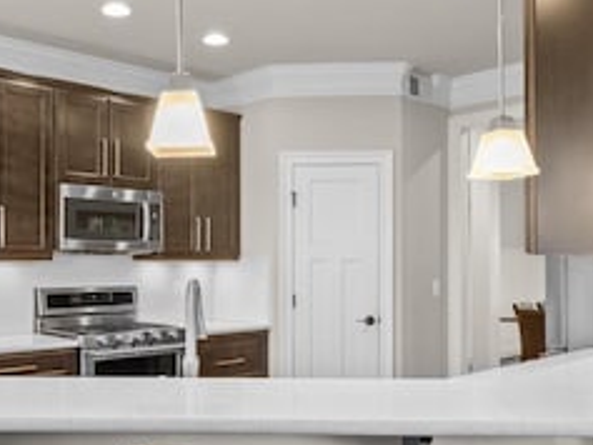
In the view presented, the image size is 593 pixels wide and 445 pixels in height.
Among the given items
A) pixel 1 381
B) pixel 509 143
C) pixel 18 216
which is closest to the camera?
pixel 1 381

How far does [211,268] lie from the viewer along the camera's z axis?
561 cm

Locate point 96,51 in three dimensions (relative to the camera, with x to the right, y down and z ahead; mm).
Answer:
(-1268, -1069, 4785)

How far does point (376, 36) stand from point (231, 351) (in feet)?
7.10

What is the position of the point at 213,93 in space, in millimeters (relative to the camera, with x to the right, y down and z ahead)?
(-627, -942, 5685)

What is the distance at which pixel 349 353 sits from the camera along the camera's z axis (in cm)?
528

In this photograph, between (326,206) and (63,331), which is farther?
(326,206)

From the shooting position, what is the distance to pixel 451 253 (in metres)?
5.72

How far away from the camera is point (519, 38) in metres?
4.68

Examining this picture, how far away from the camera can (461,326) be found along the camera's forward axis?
578 cm

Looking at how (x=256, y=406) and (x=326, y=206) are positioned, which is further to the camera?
(x=326, y=206)

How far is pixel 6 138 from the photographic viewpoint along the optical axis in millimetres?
4216

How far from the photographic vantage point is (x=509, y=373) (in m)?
1.90

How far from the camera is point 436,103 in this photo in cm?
569

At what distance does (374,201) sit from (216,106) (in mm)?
1369

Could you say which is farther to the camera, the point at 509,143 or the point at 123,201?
the point at 123,201

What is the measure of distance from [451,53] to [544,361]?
10.2 feet

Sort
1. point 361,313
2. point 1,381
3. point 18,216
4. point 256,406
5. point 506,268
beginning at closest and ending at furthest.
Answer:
1. point 256,406
2. point 1,381
3. point 18,216
4. point 361,313
5. point 506,268

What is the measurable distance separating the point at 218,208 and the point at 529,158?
3243 mm

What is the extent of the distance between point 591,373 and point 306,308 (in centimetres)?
350

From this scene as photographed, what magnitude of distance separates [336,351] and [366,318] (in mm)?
306

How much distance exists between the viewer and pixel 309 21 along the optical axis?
433 cm

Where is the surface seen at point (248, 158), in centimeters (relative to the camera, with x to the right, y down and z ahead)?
(-36, -45, 552)
